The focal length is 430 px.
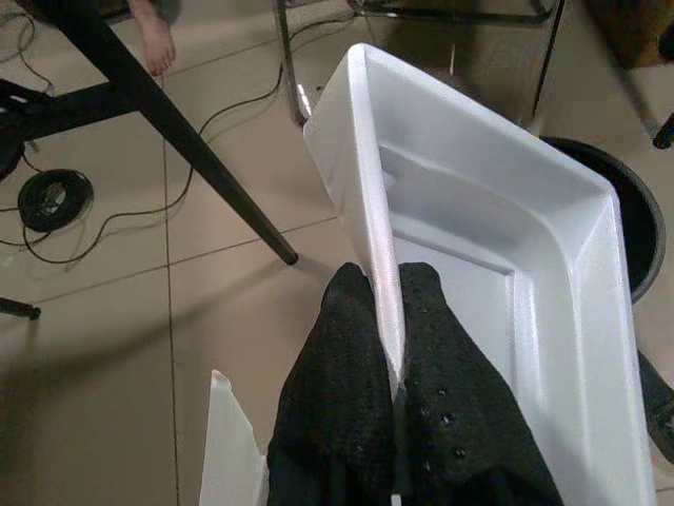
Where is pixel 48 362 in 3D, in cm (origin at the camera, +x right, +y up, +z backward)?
(-57.5, -21.8, -84.1)

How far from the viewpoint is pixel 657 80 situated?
2.676 feet

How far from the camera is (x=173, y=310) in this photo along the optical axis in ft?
2.716

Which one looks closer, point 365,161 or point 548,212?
point 365,161

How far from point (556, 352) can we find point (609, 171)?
450 millimetres

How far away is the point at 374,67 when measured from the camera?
107 millimetres

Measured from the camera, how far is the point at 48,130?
37.4 centimetres

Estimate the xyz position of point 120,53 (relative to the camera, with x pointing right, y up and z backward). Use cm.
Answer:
(-17.1, 15.3, -33.0)

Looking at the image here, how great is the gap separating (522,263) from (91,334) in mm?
891

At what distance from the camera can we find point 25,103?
365 mm

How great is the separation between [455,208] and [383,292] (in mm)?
83

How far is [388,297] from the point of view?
0.072 m

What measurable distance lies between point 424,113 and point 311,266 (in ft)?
2.273

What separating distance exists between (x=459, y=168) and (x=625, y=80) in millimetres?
910

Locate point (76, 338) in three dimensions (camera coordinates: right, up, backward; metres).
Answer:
(-0.524, -0.173, -0.845)

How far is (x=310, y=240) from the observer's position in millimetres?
821

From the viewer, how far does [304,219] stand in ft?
2.745

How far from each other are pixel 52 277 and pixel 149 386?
336mm

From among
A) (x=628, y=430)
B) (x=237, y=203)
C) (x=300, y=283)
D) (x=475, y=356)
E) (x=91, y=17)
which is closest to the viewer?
(x=475, y=356)

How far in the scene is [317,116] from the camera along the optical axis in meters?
0.121

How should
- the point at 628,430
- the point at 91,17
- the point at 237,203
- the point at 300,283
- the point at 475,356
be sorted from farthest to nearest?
1. the point at 300,283
2. the point at 237,203
3. the point at 91,17
4. the point at 628,430
5. the point at 475,356

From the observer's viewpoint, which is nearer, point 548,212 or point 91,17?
point 548,212

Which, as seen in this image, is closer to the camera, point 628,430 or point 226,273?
point 628,430
